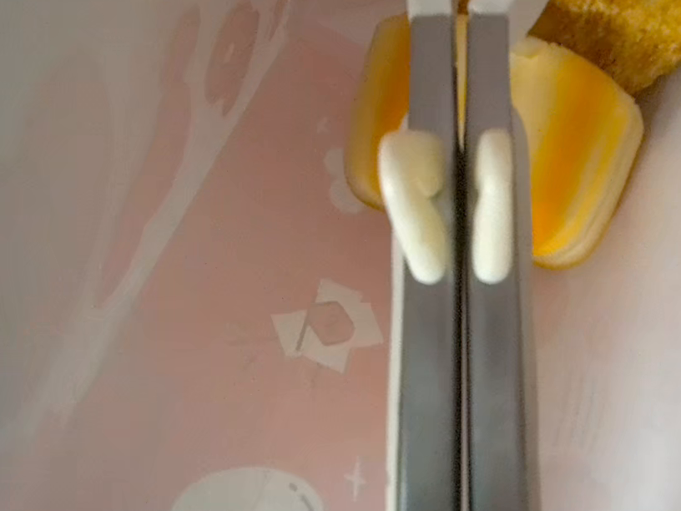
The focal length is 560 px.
- closer one? the spot at pixel 499,184 / the spot at pixel 671,71
Format: JSON
- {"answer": "spot at pixel 499,184"}
- Compute the depth of the spot at pixel 449,386 in camera coordinates. Answer in centimeters. Format: JSON
- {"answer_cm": 8.3}
- Give me the depth of the spot at pixel 426,379. Answer in centimeters. Format: JSON
- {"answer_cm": 8.4}
- Distance of the spot at pixel 485,111 from camera < 20 centimeters? Format: JSON
- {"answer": true}
- How far back from the lens is the spot at pixel 515,147 in centimeters? Format: JSON
- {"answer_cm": 9.1}
- how far away is the spot at pixel 406,422 from the camera in this shot
Answer in centimeters. Format: JSON
- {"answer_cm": 8.3}
